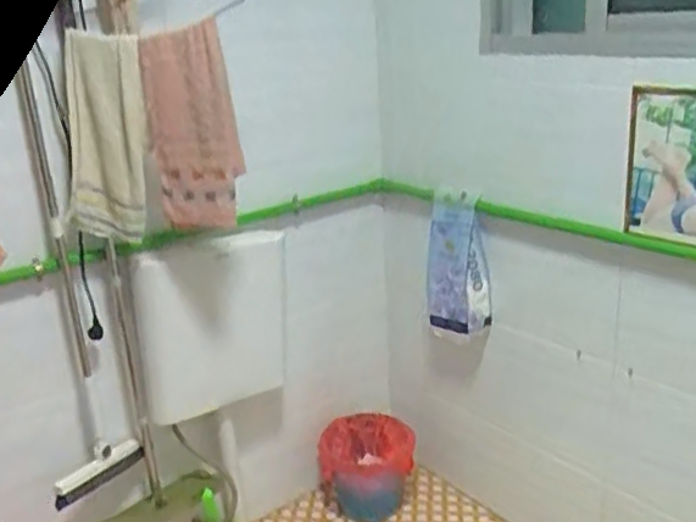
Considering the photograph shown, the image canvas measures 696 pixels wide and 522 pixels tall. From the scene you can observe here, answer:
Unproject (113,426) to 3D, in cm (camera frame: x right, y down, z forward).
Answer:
(-51.8, 36.6, 162.4)

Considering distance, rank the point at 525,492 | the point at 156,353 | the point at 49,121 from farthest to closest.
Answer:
1. the point at 525,492
2. the point at 156,353
3. the point at 49,121

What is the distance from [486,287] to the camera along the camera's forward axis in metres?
1.78

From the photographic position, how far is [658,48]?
4.855 ft

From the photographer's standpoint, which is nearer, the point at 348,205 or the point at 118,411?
the point at 118,411

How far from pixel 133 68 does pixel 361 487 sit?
49.26 inches

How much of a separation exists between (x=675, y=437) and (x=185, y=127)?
3.918ft

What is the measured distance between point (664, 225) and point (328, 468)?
3.713 ft

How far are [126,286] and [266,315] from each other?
0.32 metres

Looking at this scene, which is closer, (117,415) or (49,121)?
(49,121)

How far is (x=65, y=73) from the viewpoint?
53.90 inches

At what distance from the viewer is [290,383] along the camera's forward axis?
214.7 cm

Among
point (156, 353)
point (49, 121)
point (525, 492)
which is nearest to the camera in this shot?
point (49, 121)

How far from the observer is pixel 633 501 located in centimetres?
166.5

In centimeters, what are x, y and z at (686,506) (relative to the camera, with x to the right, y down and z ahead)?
(72.5, 52.6, 156.9)

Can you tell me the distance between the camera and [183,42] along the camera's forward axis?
1.33 metres

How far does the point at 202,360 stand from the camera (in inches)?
63.72

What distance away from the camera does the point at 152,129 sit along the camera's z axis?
1410 mm

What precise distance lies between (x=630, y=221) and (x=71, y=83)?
1130 mm

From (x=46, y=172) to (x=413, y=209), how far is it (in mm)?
872

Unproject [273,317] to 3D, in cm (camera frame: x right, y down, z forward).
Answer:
(-17.2, 13.1, 169.9)

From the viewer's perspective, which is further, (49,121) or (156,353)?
(156,353)

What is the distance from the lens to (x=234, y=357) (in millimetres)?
1638
